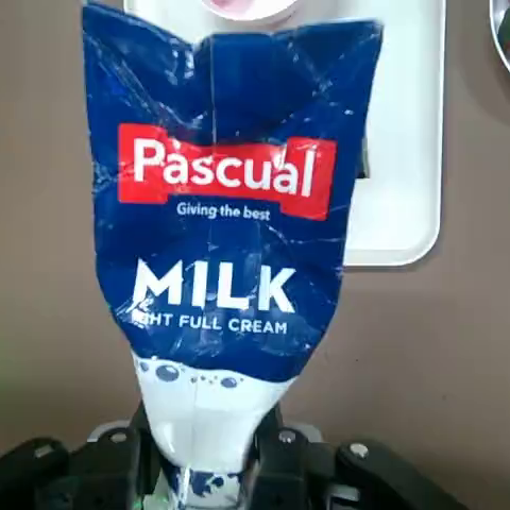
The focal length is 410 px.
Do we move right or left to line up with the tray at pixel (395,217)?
Pretty sure it's right.
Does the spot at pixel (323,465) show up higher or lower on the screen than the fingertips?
The spot at pixel (323,465) is lower in the shot.
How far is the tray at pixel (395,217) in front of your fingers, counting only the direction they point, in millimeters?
201 millimeters more.
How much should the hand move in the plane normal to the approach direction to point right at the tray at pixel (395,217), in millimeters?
Move 142 millimeters to the right and 65 millimeters up.
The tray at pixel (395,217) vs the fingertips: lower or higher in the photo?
The tray at pixel (395,217) is higher in the photo.
